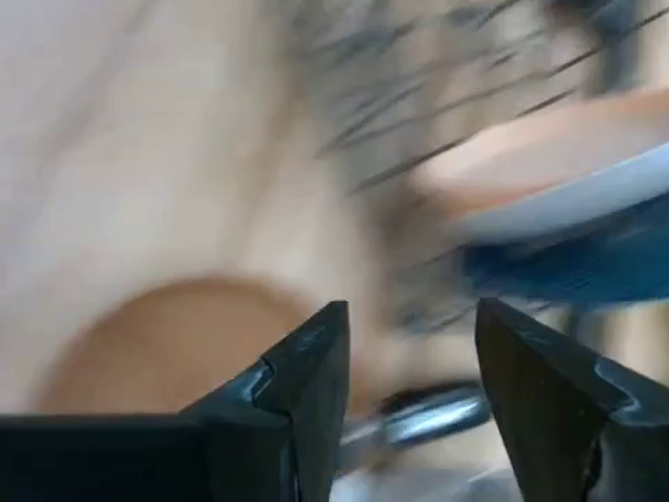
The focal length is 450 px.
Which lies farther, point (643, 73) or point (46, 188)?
point (643, 73)

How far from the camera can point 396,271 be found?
354 millimetres

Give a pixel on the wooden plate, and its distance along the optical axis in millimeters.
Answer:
[160,347], 274 millimeters

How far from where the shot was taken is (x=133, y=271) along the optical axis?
273mm

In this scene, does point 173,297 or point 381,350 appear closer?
point 173,297

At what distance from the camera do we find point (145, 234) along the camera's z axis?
279 mm

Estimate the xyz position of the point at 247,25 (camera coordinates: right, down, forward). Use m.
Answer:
(-0.061, -0.160, 0.324)

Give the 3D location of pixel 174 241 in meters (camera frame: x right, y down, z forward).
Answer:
(-0.098, -0.006, 0.285)

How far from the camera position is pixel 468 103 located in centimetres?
41.4

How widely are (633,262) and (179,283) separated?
0.824 feet

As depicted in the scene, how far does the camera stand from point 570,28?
496 mm

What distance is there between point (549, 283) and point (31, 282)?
0.275 m

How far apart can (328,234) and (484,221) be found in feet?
0.411

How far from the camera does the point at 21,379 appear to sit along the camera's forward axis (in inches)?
9.63

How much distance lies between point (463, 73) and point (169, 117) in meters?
0.270

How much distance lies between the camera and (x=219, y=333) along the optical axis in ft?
0.950

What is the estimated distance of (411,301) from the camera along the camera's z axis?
0.356m
